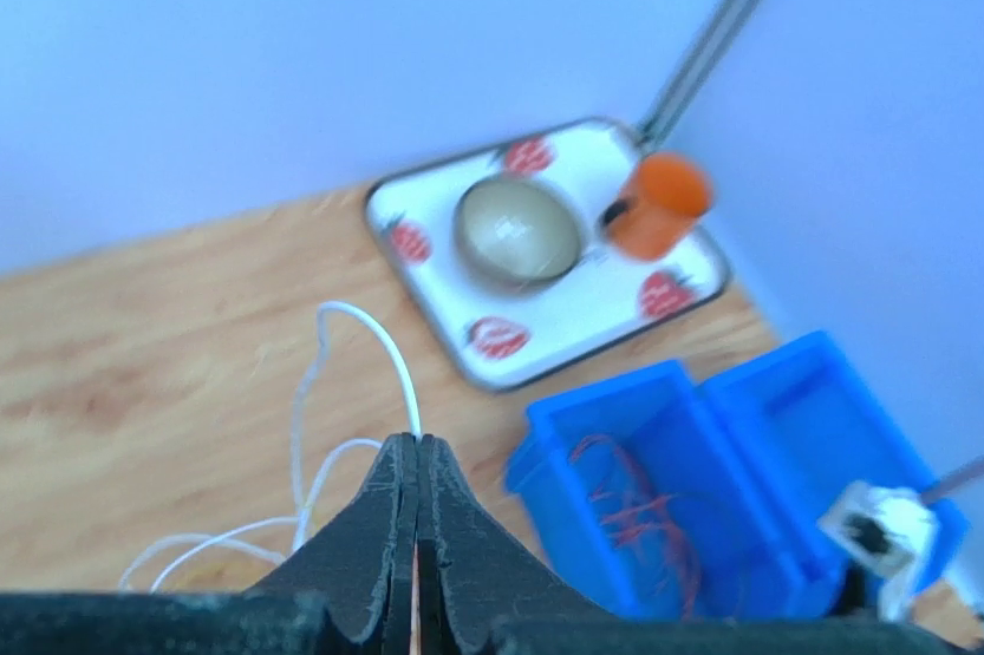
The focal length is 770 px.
1. Judging by the image, how wide do you think the orange cup is, in m? A rough figure will do.
roughly 0.12m
2. what is distance between the orange cup at (659, 207) and the strawberry tray at (434, 218)
In m, please. A rough figure will do.
roughly 0.24m
3. Can you tell how far the bowl is from the camera, in m? A rough figure will do.
roughly 0.78m
4. closest to cam between the orange cup and the blue bin?
the blue bin
5. please estimate depth for the strawberry tray
In m, please. A rough figure will do.
roughly 0.81m
